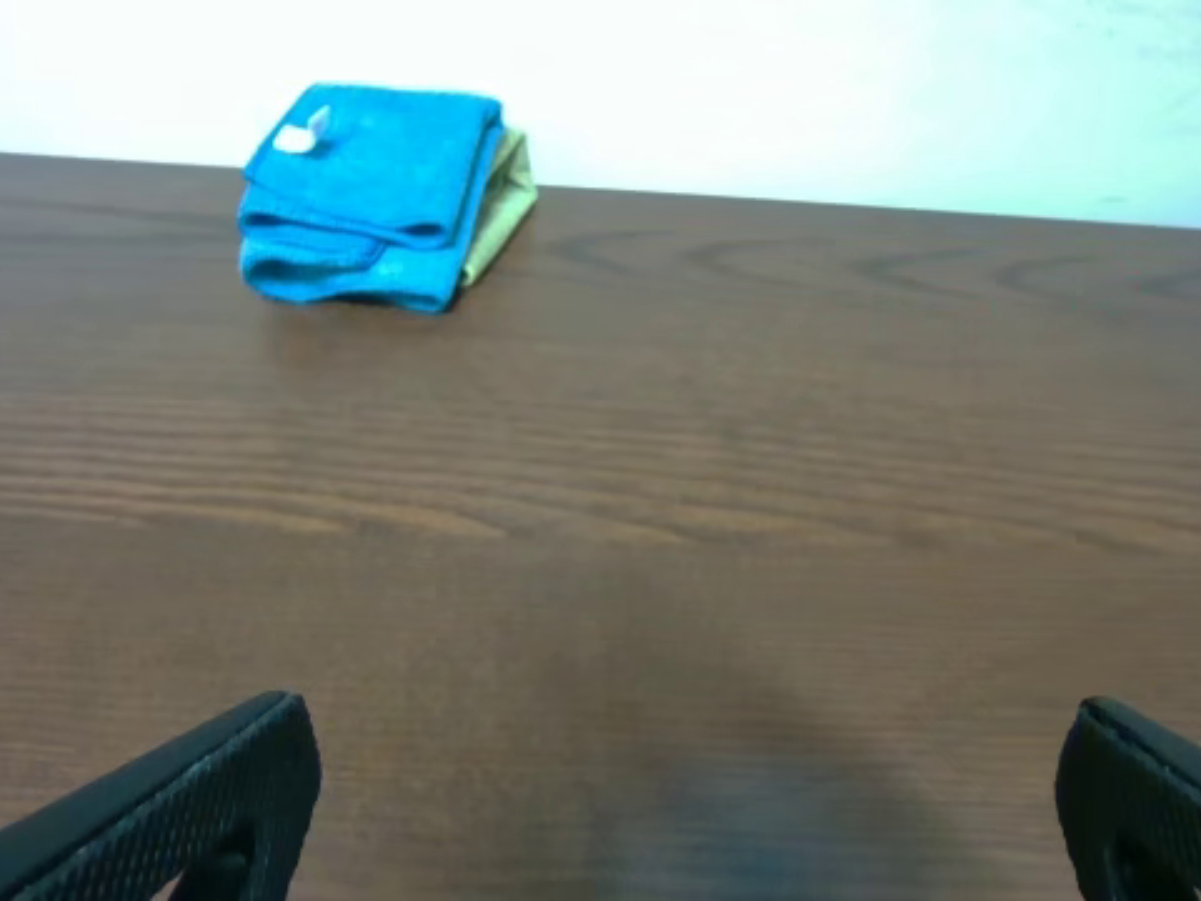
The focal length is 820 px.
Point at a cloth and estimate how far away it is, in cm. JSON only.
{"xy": [361, 208], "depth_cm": 43.1}
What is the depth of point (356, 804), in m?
0.23
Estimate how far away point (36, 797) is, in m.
0.23
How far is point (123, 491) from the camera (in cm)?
32.3
